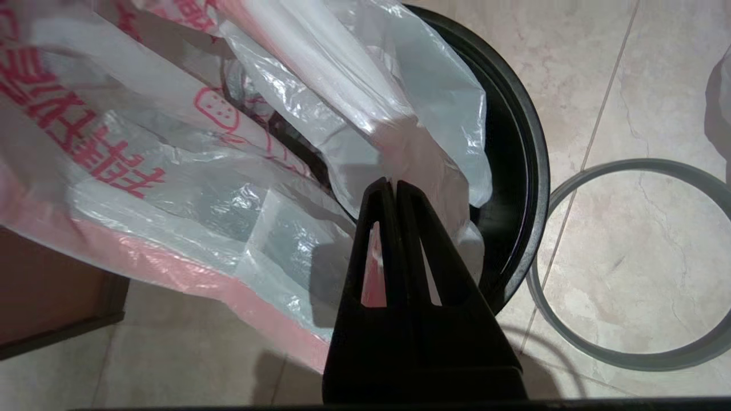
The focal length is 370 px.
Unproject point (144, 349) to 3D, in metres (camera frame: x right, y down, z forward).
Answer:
(-0.368, 0.237, 0.611)

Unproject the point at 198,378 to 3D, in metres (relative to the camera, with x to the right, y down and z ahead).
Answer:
(-0.266, 0.273, 0.586)

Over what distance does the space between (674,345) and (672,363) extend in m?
0.021

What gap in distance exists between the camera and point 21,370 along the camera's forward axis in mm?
664

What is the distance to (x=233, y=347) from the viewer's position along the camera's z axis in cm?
57.4

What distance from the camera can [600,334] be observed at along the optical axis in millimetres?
451

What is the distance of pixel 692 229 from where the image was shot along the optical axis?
0.433m

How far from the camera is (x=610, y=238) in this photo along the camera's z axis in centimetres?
45.3

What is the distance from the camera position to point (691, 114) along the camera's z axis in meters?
0.437

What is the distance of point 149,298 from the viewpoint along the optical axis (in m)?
0.613

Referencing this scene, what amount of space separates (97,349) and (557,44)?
2.813ft

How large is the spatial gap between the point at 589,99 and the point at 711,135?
140mm

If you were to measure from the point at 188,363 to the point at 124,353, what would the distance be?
0.127 meters

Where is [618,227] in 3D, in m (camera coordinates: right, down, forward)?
(0.313, 0.025, 0.451)

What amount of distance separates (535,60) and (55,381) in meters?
0.931

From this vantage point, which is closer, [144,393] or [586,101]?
[586,101]

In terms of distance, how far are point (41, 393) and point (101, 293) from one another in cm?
25.1

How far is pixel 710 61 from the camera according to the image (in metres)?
0.434

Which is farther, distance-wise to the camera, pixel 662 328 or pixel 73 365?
pixel 73 365

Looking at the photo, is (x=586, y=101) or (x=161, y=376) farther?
(x=161, y=376)

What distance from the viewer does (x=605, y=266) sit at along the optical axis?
45.3 cm
